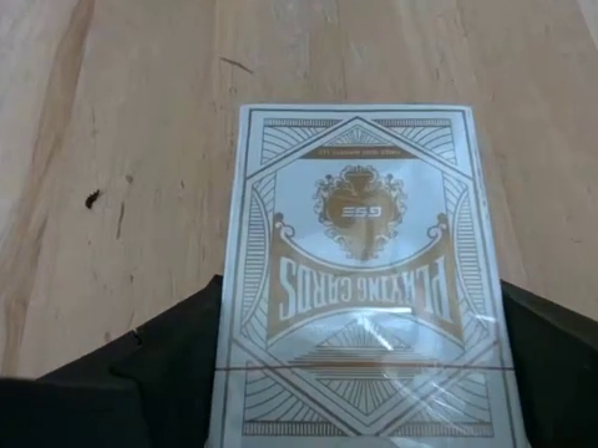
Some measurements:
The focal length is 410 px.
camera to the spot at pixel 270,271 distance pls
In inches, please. Roughly 3.7 inches from the viewpoint.
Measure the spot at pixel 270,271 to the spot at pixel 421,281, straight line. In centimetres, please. Around 3.5 centimetres.
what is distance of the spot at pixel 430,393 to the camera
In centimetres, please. I'd say 8.4 centimetres.
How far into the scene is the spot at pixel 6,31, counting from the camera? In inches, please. Depth: 5.1 inches.
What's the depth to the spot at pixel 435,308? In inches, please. I'd estimate 3.5 inches.
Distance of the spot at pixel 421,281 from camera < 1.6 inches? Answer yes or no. no
